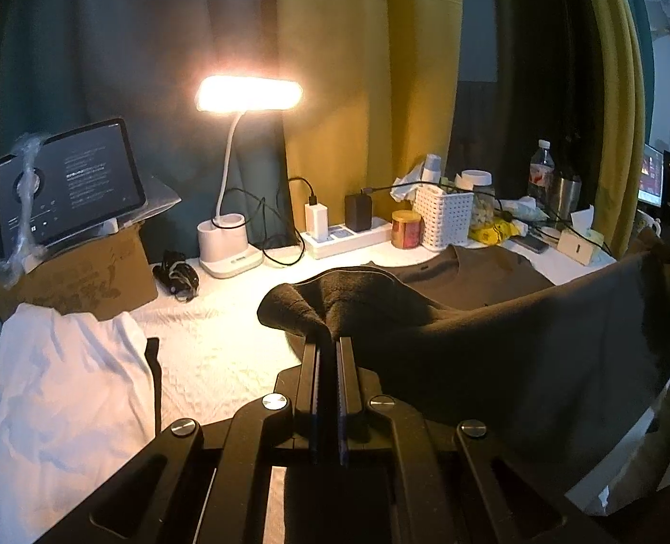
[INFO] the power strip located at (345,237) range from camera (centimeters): 54
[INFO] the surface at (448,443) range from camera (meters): 0.06
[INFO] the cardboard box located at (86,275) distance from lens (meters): 0.29
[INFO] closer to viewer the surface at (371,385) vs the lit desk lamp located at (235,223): surface at (371,385)
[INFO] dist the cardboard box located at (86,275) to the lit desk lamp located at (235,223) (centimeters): 27
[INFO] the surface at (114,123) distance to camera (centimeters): 32
